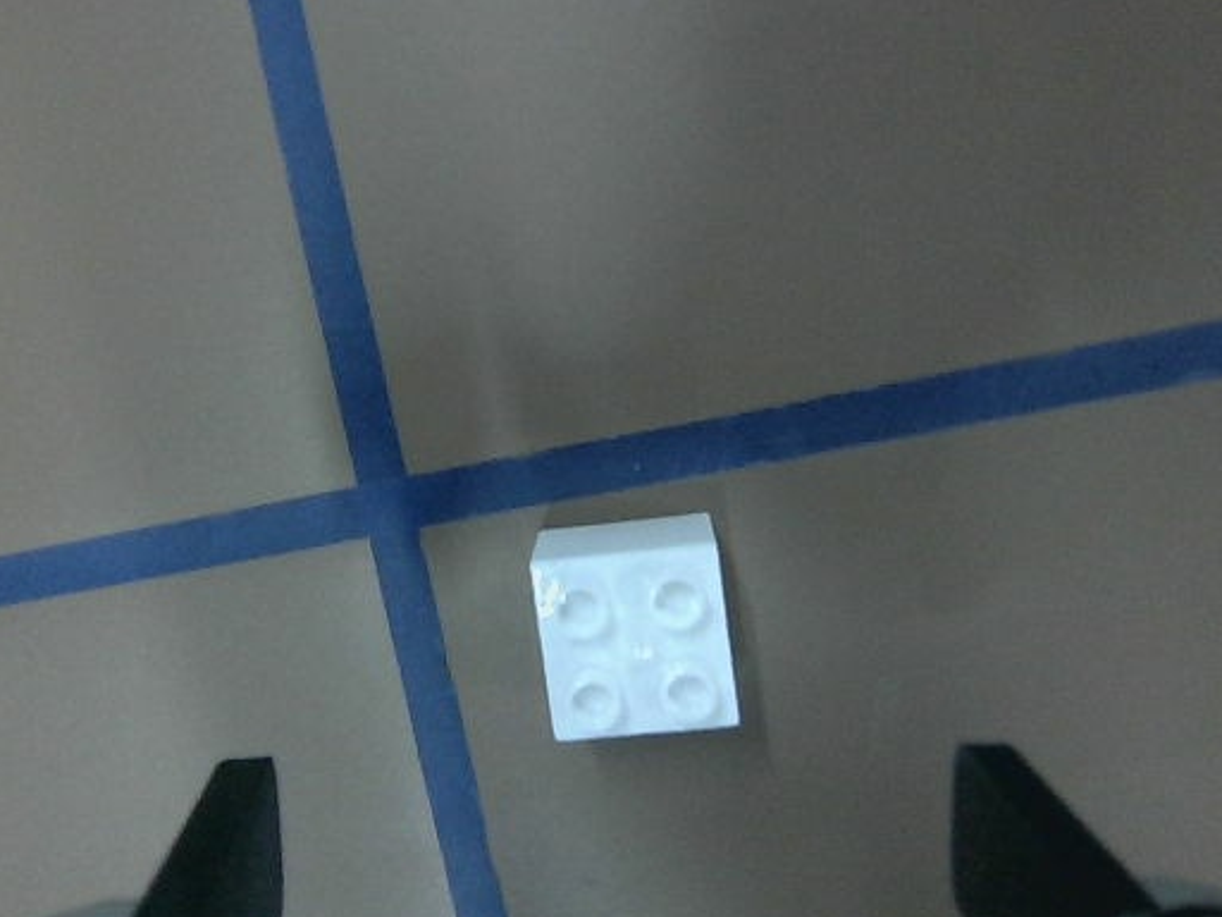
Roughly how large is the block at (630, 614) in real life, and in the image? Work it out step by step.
Real size ≈ 3.5 cm
Endpoints: (620, 523), (645, 734)
Apparent size = √((645 - 620)² + (734 - 523)²) = 212 px
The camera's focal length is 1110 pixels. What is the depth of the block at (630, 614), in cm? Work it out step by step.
Distance = focal length × real size / apparent size = 1110 × 3.5 / 212 = 18.3 cm
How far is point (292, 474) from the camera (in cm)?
20.3
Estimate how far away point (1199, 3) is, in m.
0.177
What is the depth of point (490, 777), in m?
0.207
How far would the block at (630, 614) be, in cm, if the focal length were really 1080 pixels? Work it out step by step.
Distance = focal length × real size / apparent size = 1080 × 3.5 / 212 = 17.8 cm
